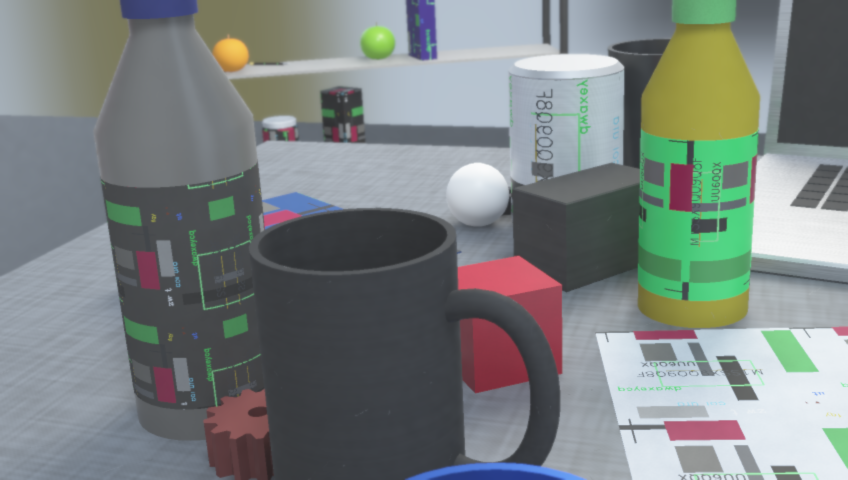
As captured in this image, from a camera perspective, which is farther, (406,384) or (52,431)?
(52,431)

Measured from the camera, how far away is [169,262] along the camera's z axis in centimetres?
40.9

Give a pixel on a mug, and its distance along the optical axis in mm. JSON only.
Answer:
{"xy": [378, 347], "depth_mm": 318}

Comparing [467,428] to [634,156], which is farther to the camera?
[634,156]

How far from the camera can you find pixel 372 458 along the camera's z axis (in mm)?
329

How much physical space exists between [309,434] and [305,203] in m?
0.33

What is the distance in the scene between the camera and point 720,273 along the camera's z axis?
1.675 ft

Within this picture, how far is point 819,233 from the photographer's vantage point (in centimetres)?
61.2

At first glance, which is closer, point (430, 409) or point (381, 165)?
point (430, 409)

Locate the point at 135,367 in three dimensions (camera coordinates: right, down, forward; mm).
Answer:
(-124, 55, 437)

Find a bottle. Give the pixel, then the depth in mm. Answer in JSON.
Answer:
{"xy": [180, 219], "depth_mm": 404}

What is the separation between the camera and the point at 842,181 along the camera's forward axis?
0.71 meters

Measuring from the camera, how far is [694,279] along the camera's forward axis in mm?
512

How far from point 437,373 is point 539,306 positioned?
139mm

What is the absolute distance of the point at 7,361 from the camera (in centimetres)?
52.3

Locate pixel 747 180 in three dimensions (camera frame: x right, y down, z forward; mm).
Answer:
(160, -29, 502)

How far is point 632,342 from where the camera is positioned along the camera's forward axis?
507 millimetres

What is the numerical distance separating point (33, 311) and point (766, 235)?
436 mm

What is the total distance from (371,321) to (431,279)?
24mm
